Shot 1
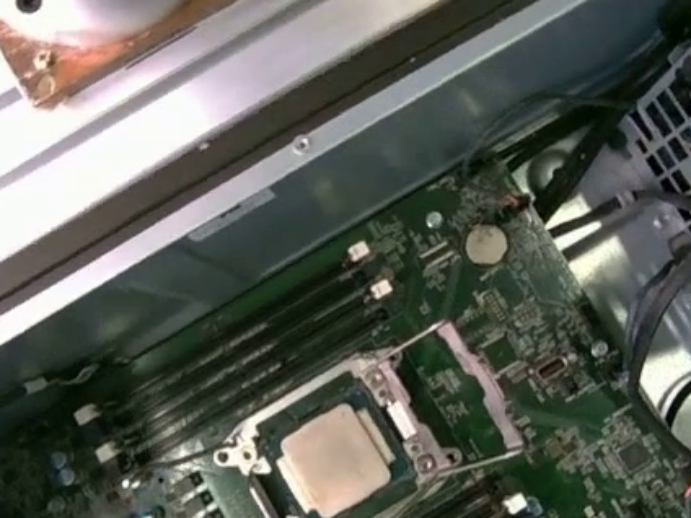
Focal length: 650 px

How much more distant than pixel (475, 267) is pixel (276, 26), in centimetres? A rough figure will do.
5 centimeters.
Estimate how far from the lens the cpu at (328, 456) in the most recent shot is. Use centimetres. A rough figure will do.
30 centimeters.
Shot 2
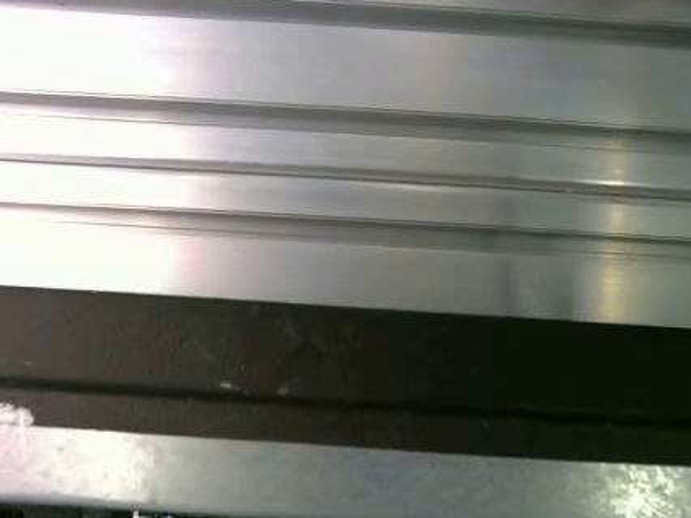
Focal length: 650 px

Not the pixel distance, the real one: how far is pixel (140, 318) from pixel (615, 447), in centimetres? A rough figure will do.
4 centimeters.
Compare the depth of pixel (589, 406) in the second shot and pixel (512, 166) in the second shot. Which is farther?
Pixel (512, 166) in the second shot.
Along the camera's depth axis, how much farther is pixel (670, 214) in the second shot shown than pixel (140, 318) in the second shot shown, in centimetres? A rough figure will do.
18 centimeters.
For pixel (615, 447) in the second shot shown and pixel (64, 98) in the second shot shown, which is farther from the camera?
Pixel (64, 98) in the second shot shown.
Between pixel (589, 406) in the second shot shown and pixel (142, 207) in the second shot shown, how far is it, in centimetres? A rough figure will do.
21 centimeters.
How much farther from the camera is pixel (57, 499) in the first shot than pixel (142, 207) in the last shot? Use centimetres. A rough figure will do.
7 centimeters.
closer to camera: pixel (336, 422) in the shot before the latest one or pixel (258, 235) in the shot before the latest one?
Pixel (258, 235) in the shot before the latest one.
